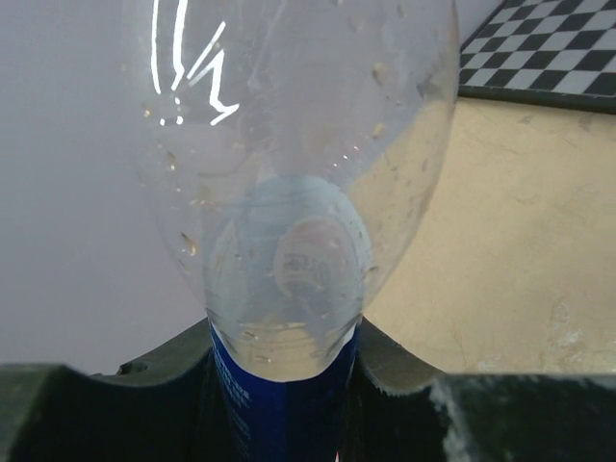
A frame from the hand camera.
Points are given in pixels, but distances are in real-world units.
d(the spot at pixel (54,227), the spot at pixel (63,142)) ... 119 mm
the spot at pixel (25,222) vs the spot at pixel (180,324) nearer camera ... the spot at pixel (25,222)
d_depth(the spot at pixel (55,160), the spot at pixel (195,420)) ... 410 mm
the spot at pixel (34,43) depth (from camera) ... 428 mm
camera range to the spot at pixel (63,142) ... 477 mm
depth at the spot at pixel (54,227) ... 512 mm
